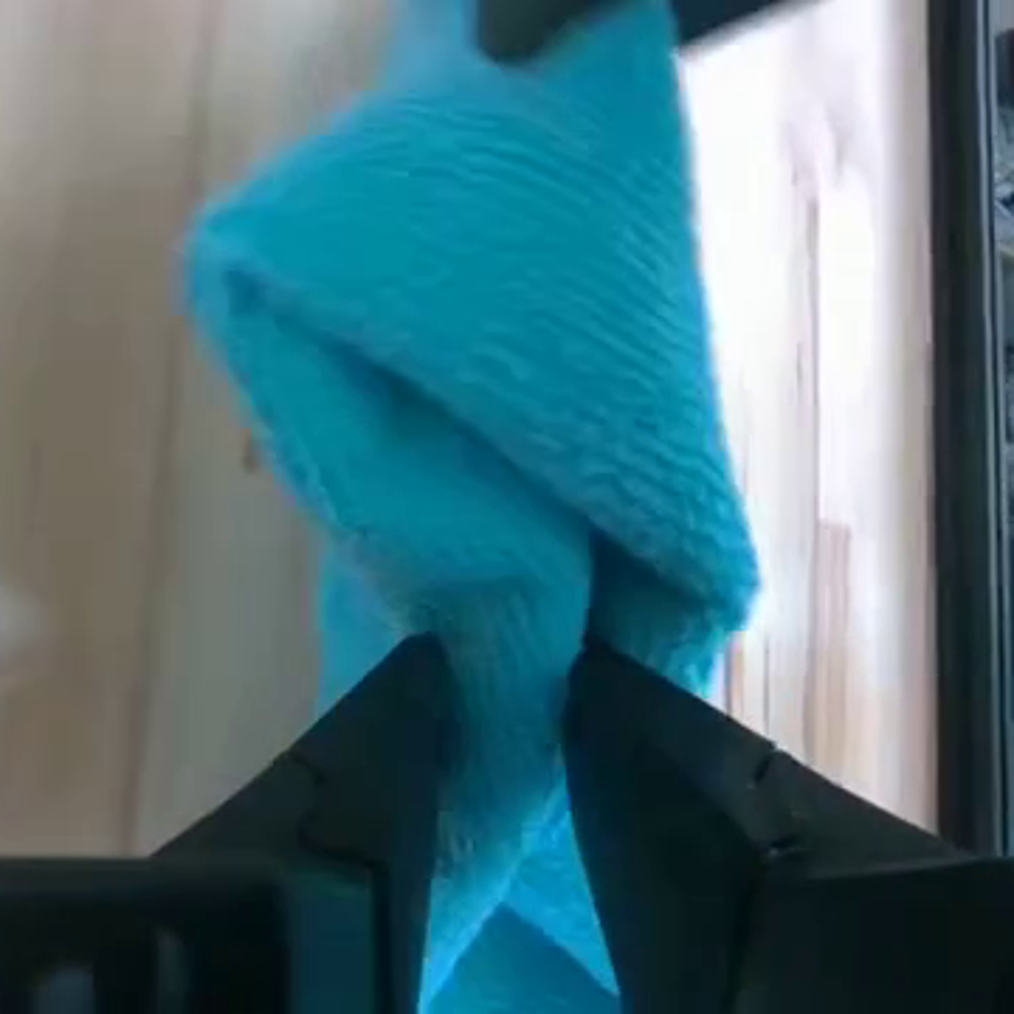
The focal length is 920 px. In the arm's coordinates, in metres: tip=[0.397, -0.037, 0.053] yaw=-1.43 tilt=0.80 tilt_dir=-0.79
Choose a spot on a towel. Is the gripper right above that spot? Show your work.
Towel: pixel (499, 609)
Where the gripper would land: (224, 639)
Offset right in the picture ≈ -0.013 m, after correcting for the viewing angle (in raw pixels, the point is right of the landing spot)
Offset up in the picture ≈ 0.007 m
Picture right, in the arm's axes = (cos(yaw), sin(yaw)) = (cos(-1.43), sin(-1.43)) = (0.140, -0.990)
Picture up, in the arm's axes = (-sin(yaw), cos(yaw)) = (0.990, 0.140)
Move = offset right × picture right + offset up × picture up = -0.013 × (0.140, -0.990) + 0.007 × (0.990, 0.140) = (0.005, 0.014) m
Target = tip + move = (0.397, -0.037) + (0.005, 0.014) = (0.402, -0.023) m
Length of the move = √(0.005² + 0.014²) = 0.015 m
Lined up (within 0.02 m)? 0.015 < 0.02, so yes
